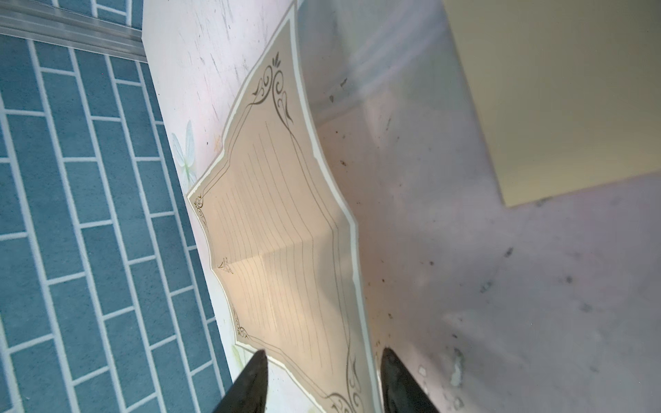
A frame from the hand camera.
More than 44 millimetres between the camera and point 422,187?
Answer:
yes
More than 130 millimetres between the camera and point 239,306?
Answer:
yes
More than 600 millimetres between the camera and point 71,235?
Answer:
no
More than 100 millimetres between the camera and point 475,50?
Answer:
no
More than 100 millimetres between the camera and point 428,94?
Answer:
no
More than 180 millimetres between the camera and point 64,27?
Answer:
yes
